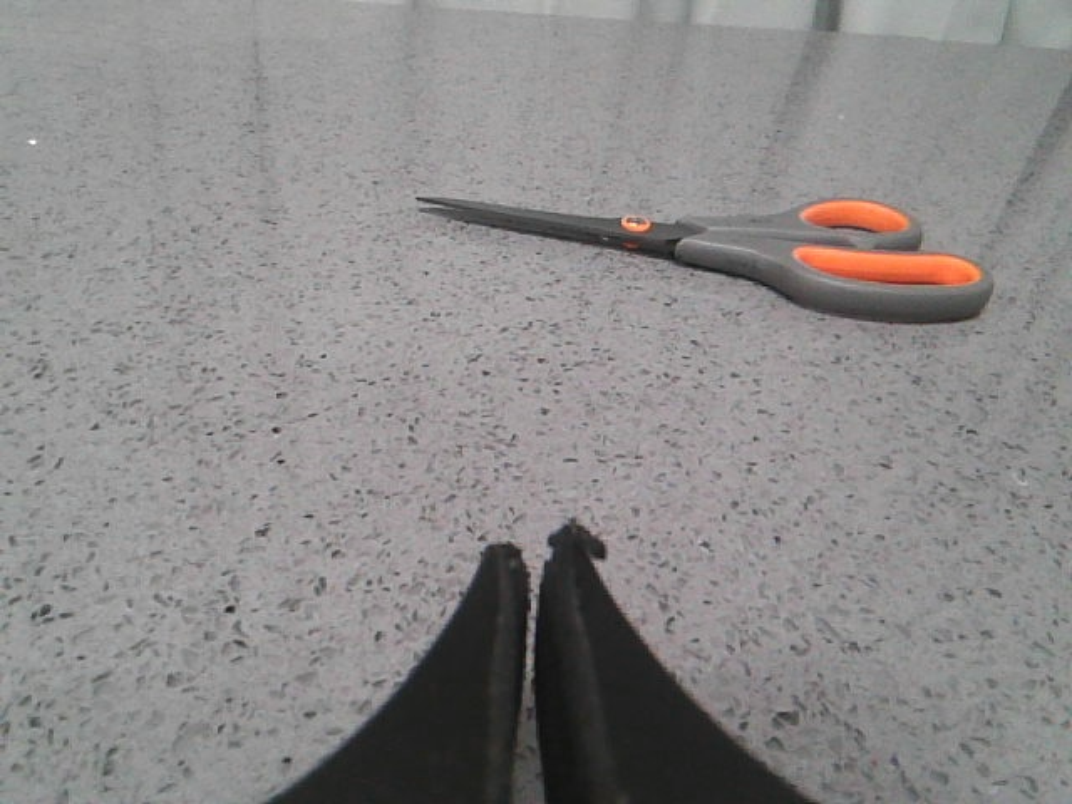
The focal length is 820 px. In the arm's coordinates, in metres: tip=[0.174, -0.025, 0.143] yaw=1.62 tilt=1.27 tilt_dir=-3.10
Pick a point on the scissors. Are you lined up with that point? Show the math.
Scissors: at (739, 255)
Spot straight below the gripper: (513, 749)
Offset right in the image ~ 0.074 m
Offset up in the image ~ 0.178 m
Image right, in the arm's axes = (cos(yaw), sin(yaw)) = (cos(1.62), sin(1.62)) = (-0.049, 0.999)
Image up, in the arm's axes = (-sin(yaw), cos(yaw)) = (-0.999, -0.049)
Move = offset right * image right + offset up * image up = 0.074 * (-0.049, 0.999) + 0.178 * (-0.999, -0.049) = (-0.181, 0.065) m
New position = tip + move = (0.174, -0.025) + (-0.181, 0.065) = (-0.007, 0.040) m
Distance to move = sqrt((-0.181)**2 + 0.065**2) = 0.192 m
Lined up (within 0.02 m)? 0.192 >= 0.02, so no
